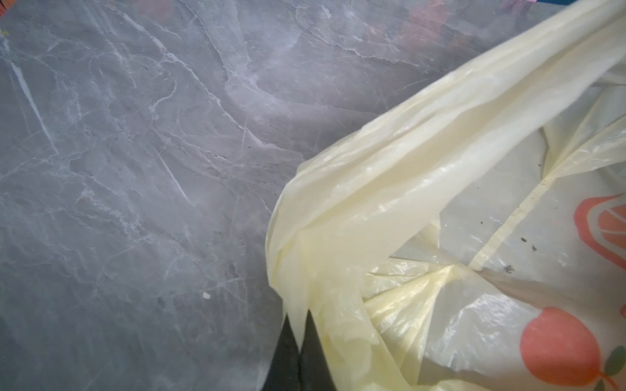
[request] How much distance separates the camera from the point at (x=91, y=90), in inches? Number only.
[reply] 8
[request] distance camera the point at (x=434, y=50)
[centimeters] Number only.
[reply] 26
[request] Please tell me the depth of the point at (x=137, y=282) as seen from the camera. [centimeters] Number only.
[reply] 15
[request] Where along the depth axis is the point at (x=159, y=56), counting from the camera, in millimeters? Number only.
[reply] 236
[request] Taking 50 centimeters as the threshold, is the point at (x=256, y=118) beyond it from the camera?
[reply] no
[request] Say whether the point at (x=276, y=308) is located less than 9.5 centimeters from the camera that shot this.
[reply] no
